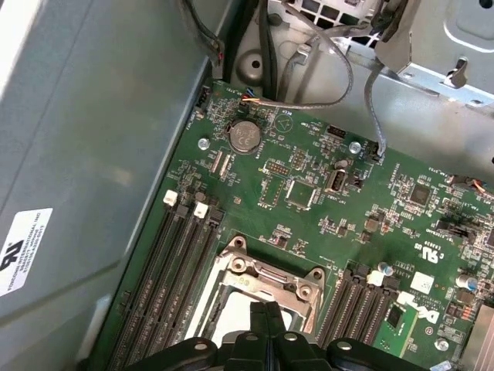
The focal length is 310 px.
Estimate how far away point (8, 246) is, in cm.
9.1
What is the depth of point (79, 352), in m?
0.197
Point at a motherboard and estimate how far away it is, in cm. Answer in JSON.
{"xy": [280, 206], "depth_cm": 20.3}
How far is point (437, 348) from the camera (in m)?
0.199
